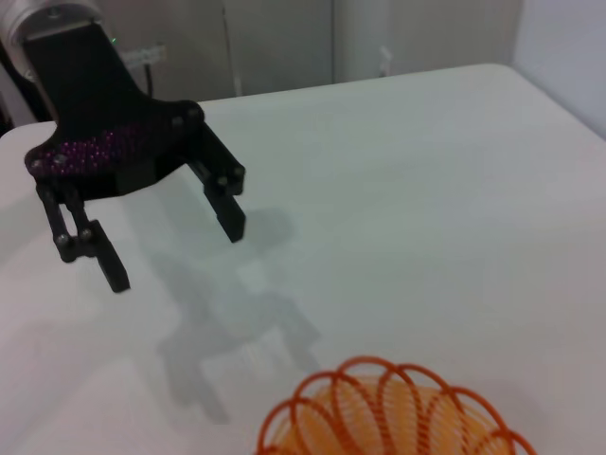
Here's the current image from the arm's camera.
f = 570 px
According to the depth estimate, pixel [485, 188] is 49.6 cm from the camera.
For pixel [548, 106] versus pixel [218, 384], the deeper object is pixel [548, 106].
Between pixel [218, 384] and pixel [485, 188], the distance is 28.7 cm.
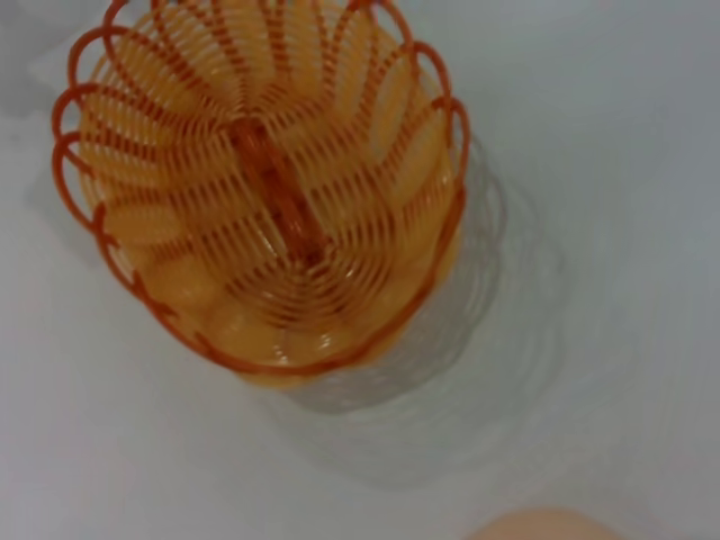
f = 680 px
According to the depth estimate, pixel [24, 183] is 29.0 cm from the camera.
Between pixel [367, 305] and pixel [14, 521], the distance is 13.7 cm.
